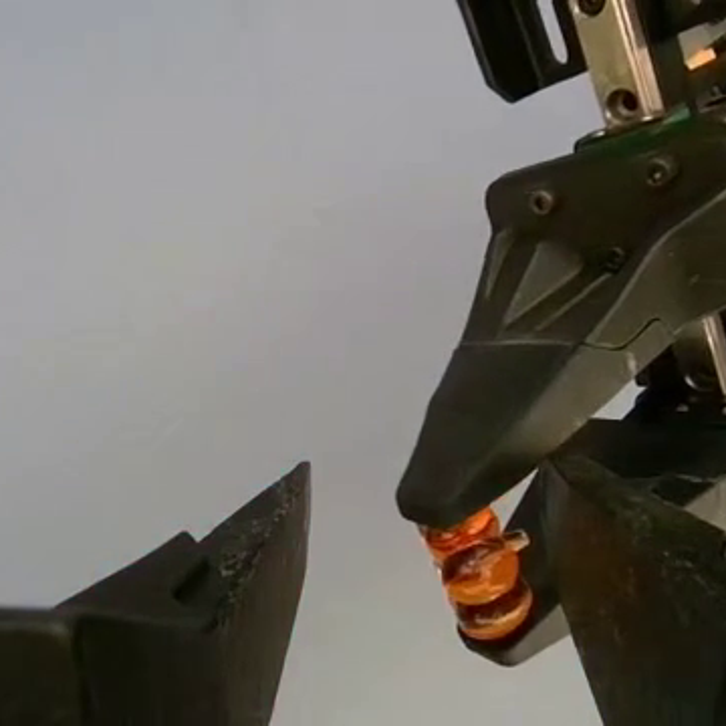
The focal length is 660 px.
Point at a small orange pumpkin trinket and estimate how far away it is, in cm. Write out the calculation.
Pixel: (478, 581)
Endpoints: (468, 520), (513, 634)
Size in the image = sqrt((513 - 468)**2 + (634 - 520)**2) = 123 px
Real size ~ 2.0 cm
Depth = focal length * real size / size in the image = 660 * 2.0 / 123 = 10.7 cm
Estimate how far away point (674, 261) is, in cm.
11.2
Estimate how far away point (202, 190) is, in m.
0.305
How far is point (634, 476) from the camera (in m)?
0.135
